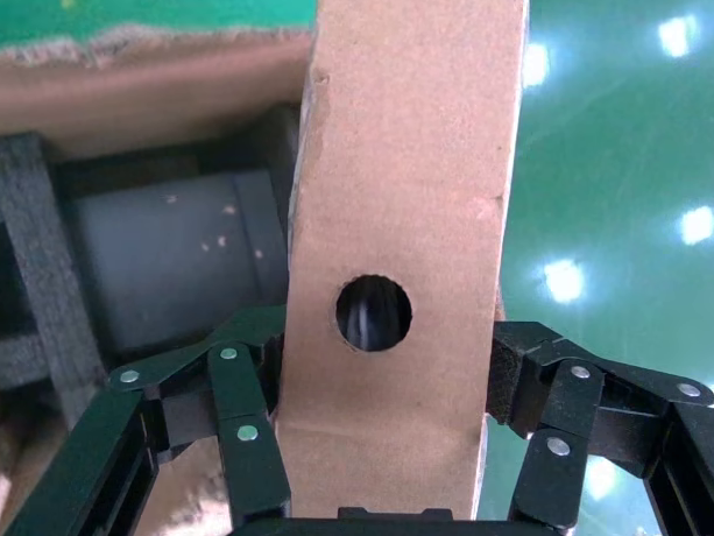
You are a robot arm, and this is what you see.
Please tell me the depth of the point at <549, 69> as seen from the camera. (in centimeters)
67.1 cm
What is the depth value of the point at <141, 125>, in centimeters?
44.6 cm
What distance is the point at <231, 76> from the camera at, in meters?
0.394 m
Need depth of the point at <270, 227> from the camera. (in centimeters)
55.5 cm
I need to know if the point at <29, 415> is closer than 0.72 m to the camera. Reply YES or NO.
YES
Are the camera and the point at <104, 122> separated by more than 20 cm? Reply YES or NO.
YES
